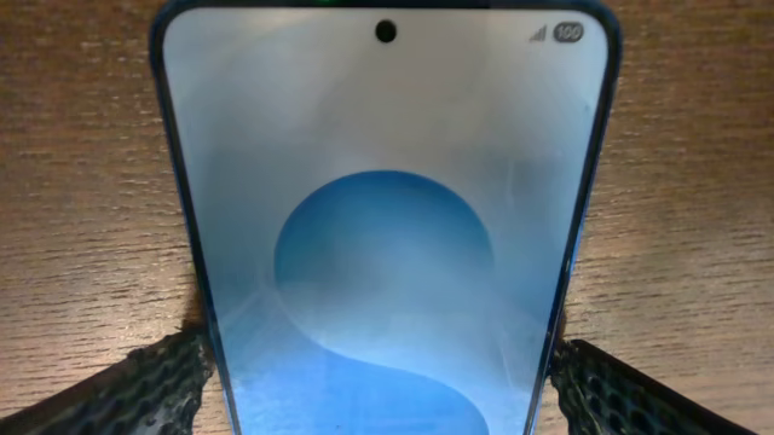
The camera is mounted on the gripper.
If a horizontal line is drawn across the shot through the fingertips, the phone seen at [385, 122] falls above it.
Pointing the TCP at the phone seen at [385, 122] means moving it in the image up.
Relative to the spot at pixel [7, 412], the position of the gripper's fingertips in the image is higher.
